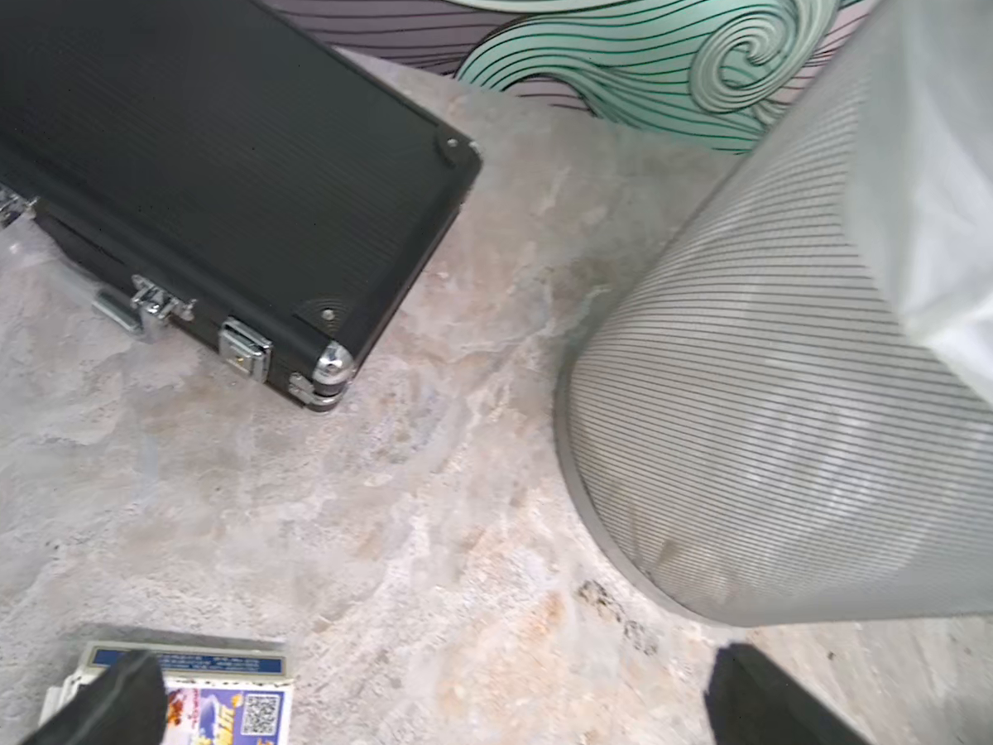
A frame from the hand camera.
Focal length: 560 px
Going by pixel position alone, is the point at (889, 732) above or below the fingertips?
Below.

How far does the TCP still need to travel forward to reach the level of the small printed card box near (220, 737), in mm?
80 millimeters.

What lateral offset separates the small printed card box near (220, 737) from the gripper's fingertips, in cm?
9.3 centimeters to the left.

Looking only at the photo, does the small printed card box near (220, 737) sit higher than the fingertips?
No.

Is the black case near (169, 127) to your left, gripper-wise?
Yes.

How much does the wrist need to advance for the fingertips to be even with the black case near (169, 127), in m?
0.264 meters.

